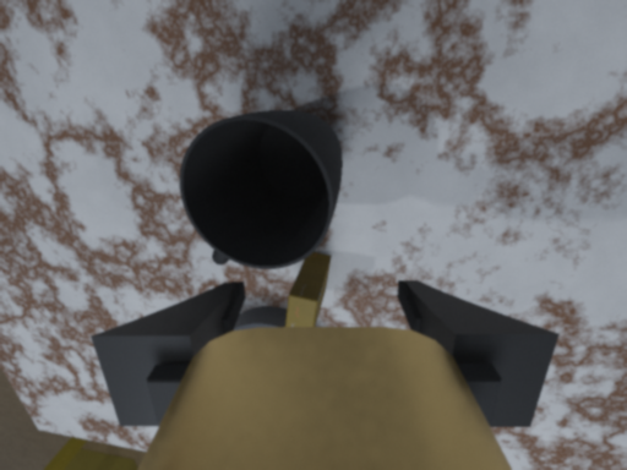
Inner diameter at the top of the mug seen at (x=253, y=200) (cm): 7.0 centimeters
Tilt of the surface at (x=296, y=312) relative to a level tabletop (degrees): 0°
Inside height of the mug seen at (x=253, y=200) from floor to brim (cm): 8.7 centimeters
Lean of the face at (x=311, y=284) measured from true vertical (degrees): 0°
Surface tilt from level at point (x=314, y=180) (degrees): 0°
